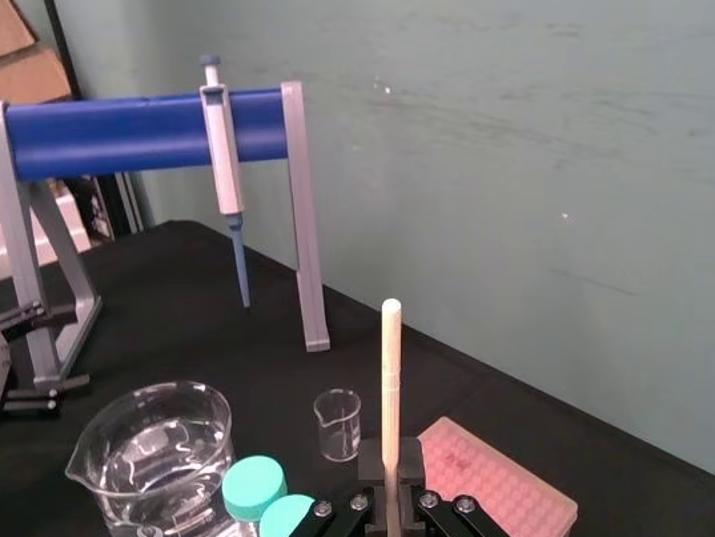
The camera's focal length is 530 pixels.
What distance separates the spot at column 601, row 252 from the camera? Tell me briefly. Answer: Close to 70.6 cm.
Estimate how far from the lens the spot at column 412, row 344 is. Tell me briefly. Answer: Its depth is about 59.0 cm.
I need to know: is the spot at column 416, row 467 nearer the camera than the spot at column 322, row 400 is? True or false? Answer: true
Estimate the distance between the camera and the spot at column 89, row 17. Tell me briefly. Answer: Roughly 152.0 cm from the viewpoint.
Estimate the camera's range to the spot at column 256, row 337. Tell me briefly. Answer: 61.1 cm, roughly.
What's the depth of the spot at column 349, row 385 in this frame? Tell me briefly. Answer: Looks like 53.3 cm.
